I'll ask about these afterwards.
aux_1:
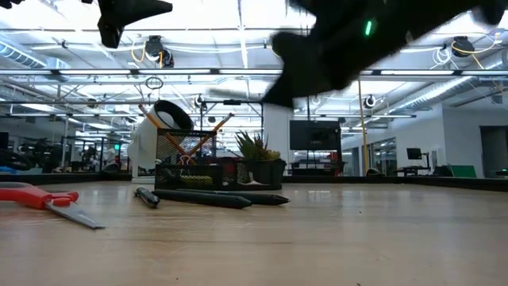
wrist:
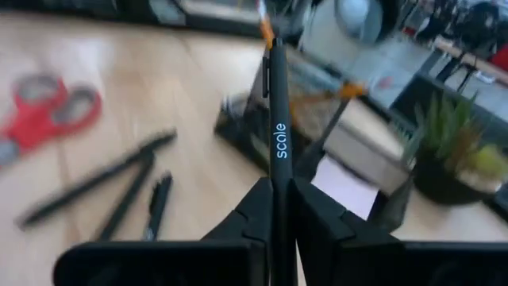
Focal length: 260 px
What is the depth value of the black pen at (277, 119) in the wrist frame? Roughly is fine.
12 cm.
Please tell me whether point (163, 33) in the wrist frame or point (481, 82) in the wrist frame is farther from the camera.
Point (481, 82) in the wrist frame is further.
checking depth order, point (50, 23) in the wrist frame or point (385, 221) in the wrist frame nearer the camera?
Point (385, 221) in the wrist frame is closer to the camera.
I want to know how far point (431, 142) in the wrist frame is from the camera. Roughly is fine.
Roughly 32 cm from the viewpoint.
